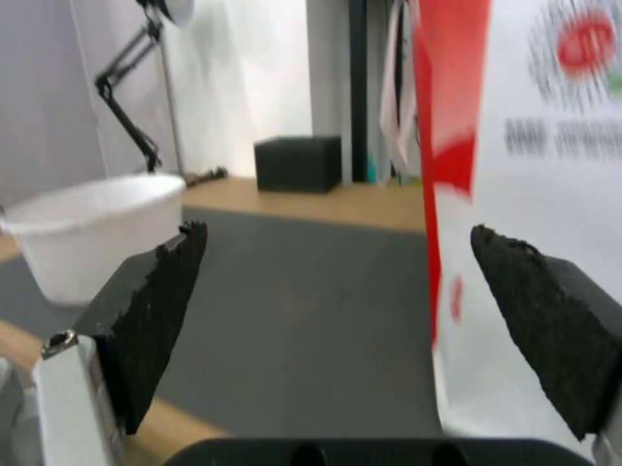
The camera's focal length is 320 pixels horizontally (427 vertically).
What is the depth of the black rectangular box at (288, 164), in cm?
83.6
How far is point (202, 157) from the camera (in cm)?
109.3
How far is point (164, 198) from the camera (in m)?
0.432
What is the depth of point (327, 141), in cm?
76.2
